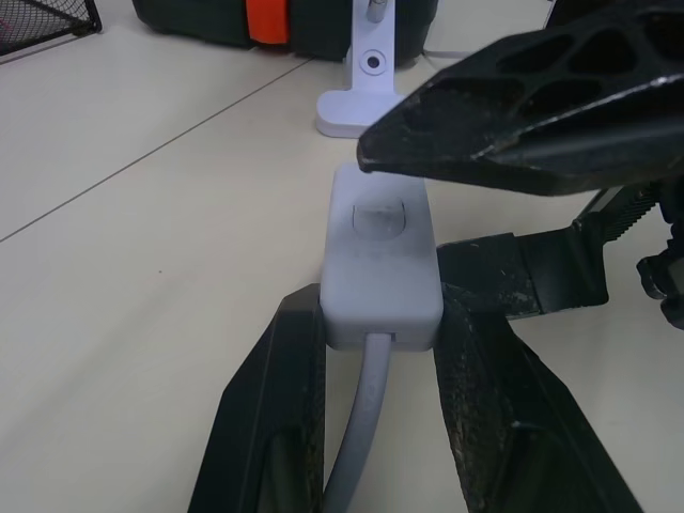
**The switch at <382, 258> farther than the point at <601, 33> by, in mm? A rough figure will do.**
25

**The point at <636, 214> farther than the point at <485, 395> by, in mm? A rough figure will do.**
62

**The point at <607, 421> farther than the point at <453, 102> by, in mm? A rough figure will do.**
92

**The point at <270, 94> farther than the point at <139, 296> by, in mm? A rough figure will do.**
124

